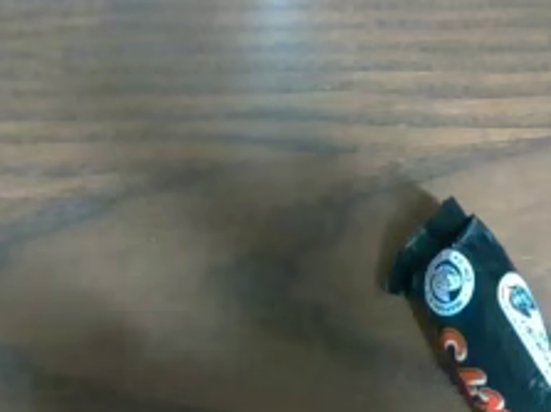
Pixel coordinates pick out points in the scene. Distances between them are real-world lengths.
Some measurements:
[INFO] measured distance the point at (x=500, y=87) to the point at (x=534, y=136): 0.018 m
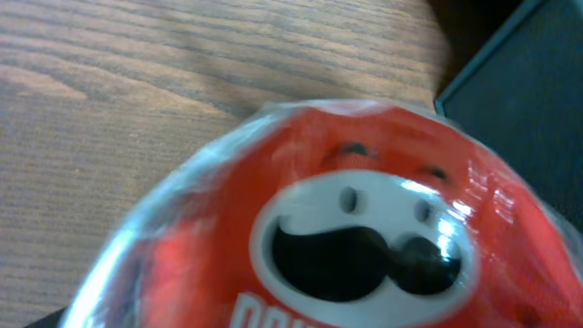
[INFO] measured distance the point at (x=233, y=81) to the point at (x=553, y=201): 0.155 m
